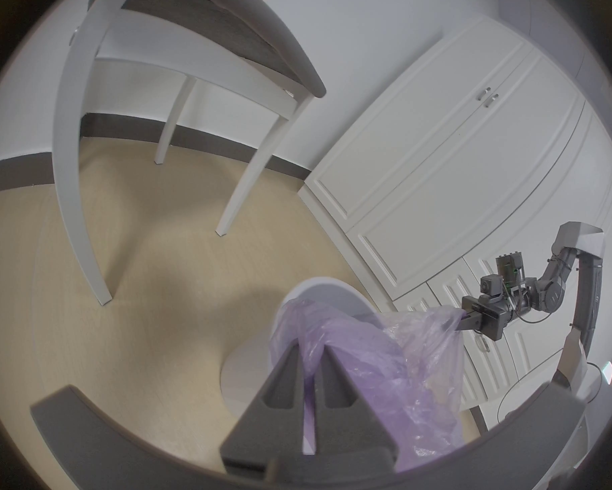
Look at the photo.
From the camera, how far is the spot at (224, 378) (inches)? 9.0 in
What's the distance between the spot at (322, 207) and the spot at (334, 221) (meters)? 0.109 m
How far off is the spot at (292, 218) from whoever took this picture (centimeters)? 80.6 cm
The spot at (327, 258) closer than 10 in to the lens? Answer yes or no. no
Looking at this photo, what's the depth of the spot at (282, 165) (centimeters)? 105.0 cm
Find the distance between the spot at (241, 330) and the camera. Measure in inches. 13.4 in
